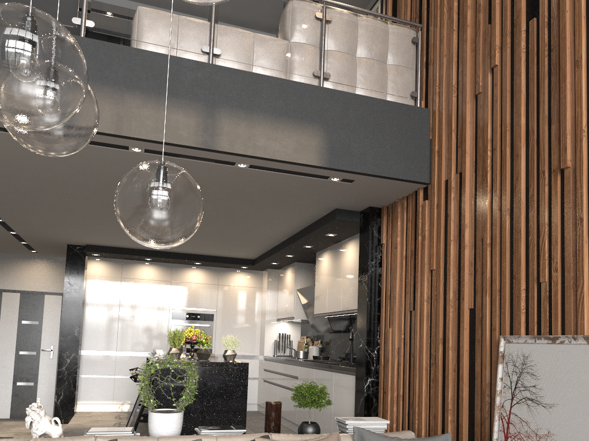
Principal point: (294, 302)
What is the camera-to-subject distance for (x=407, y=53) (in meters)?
4.04

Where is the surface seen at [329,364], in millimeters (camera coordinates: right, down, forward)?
(376, 666, 5348)

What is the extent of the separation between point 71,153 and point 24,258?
7893 millimetres

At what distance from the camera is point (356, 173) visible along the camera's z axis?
12.4 feet

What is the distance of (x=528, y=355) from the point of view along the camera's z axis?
280 cm

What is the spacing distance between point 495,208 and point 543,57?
0.88 meters

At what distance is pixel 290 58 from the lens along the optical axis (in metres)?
3.71

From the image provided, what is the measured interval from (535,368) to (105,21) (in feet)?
11.3

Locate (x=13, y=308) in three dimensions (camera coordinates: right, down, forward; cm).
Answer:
(-453, 9, 812)

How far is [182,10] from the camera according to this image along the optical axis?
3485mm

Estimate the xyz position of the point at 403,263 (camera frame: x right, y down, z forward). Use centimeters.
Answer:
(92, -32, 423)

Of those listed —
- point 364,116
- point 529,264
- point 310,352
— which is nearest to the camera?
point 529,264

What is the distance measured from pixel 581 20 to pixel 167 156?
2615 mm

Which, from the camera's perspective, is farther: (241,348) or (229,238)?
(241,348)

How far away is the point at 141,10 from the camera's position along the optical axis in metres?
3.40

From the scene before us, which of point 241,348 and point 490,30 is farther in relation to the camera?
point 241,348

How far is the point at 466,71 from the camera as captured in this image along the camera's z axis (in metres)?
3.52

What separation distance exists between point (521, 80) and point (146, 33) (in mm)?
2438

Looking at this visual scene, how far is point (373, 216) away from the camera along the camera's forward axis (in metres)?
4.64

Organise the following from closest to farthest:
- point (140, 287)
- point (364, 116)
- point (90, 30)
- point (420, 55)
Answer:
point (90, 30) → point (364, 116) → point (420, 55) → point (140, 287)

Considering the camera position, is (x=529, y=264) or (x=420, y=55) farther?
(x=420, y=55)

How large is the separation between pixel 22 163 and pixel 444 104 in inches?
127

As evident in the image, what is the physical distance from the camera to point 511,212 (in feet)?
10.1
